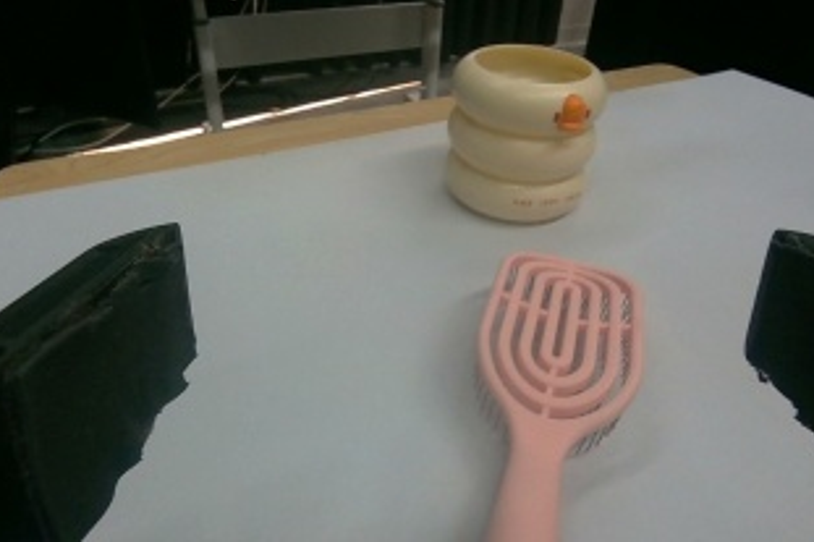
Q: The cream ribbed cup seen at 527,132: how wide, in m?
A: That'd be about 0.098m.
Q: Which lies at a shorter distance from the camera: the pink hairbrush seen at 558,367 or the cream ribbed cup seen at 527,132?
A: That would be the pink hairbrush.
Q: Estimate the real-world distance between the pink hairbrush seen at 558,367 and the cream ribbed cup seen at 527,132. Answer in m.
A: Around 0.159m, point to point.
